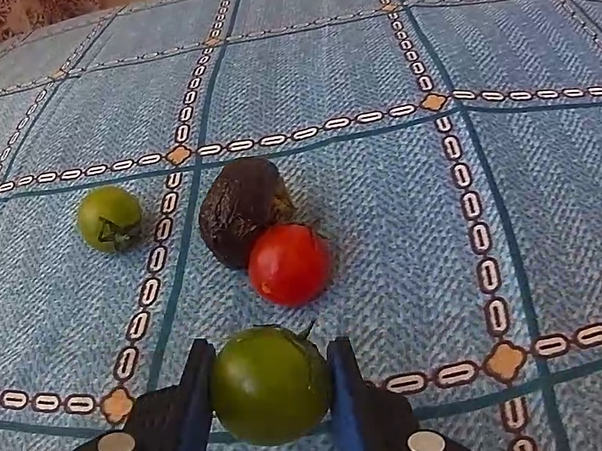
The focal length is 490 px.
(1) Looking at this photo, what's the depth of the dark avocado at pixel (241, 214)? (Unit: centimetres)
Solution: 16.3 cm.
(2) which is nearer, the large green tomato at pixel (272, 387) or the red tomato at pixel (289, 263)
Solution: The large green tomato.
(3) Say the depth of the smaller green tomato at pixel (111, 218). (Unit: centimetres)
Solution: 18.7 cm.
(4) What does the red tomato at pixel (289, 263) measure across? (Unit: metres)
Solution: 0.028 m.
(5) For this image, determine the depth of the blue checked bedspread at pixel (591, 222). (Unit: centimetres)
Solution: 15.6 cm.
